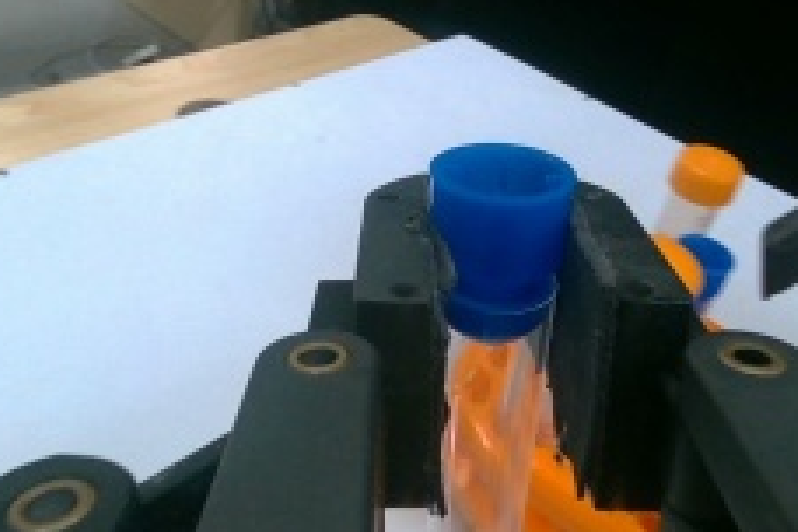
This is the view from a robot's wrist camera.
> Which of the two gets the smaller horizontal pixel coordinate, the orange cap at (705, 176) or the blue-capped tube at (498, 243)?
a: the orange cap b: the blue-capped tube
b: the blue-capped tube
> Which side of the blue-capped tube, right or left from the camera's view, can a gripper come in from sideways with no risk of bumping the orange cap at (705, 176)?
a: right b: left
b: left
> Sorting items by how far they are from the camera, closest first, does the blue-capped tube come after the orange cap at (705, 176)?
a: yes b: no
b: no
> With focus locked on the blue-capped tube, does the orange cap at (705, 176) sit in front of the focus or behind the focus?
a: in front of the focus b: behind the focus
b: behind the focus
